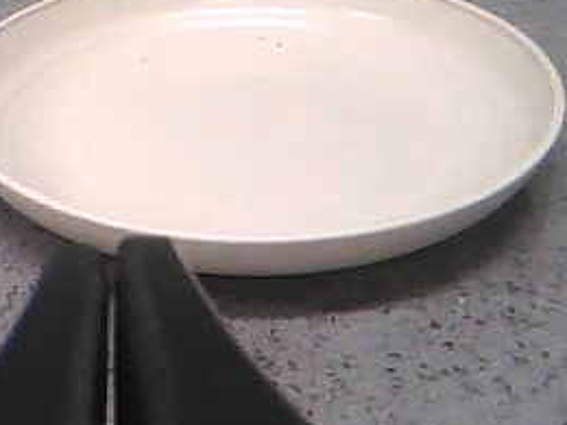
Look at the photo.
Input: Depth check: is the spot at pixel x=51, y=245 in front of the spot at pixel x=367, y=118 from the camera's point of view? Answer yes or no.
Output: yes
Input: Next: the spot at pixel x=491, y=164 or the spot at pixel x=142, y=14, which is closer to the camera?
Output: the spot at pixel x=491, y=164
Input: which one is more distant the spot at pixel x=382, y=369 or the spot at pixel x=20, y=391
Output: the spot at pixel x=382, y=369
